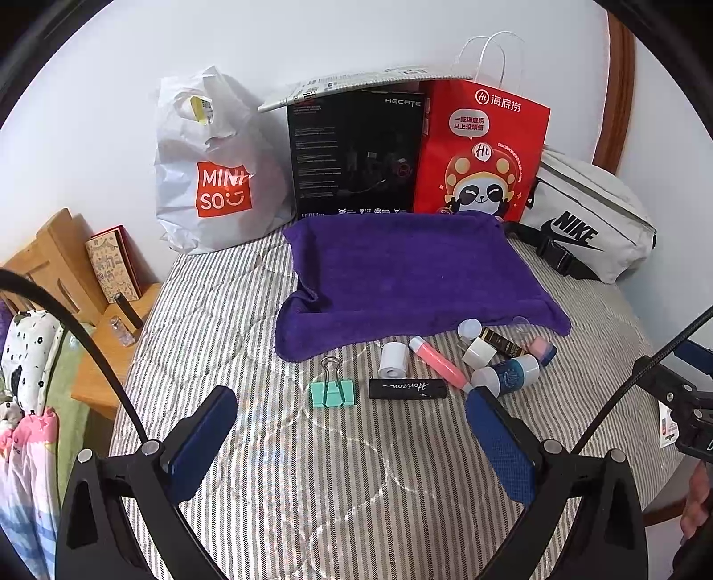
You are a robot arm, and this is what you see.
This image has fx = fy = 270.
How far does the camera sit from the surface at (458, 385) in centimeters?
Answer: ~26.2 centimetres
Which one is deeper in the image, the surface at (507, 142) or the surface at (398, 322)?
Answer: The surface at (507, 142)
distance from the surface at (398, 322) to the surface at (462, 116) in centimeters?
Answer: ~33.4 centimetres
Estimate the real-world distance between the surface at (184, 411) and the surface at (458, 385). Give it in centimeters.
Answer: ~29.7 centimetres
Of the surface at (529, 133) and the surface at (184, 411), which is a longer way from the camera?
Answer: The surface at (529, 133)
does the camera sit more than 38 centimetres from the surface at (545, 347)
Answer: No
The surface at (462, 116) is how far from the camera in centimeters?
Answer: ~31.9 centimetres
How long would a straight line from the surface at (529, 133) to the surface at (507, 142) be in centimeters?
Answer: ~5.3 centimetres
